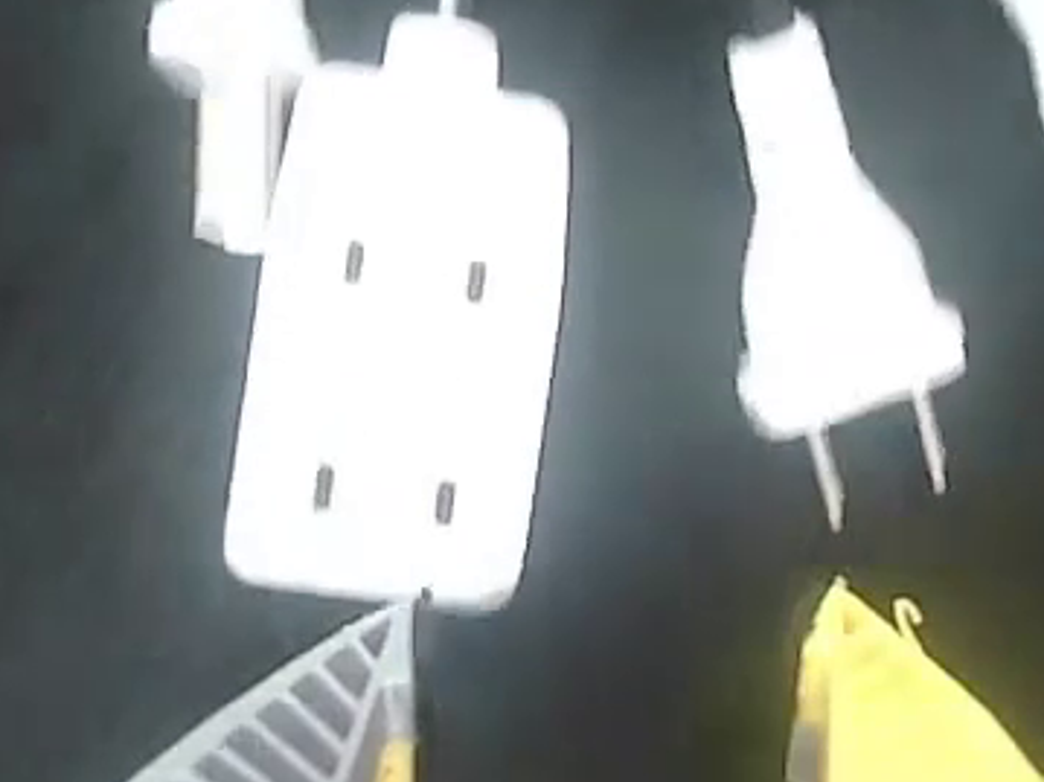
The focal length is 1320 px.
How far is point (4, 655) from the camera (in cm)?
14.1
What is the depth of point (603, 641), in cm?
14.8
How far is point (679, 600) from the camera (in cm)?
14.8
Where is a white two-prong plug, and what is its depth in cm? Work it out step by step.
Pixel: (850, 338)
Endpoints: (746, 311), (910, 229)
Size in pixels = √((910 − 746)² + (311 − 229)²) = 183 px
Actual size ≈ 1.8 cm
Distance from the camera = focal length × actual size ÷ size in pixels = 1320 × 1.8 ÷ 183 = 13.0 cm
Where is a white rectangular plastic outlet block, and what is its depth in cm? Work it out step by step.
Pixel: (411, 268)
Endpoints: (367, 598), (449, 22)
Size in pixels = √((449 − 367)² + (598 − 22)²) = 582 px
Actual size ≈ 5.6 cm
Distance from the camera = focal length × actual size ÷ size in pixels = 1320 × 5.6 ÷ 582 = 12.7 cm
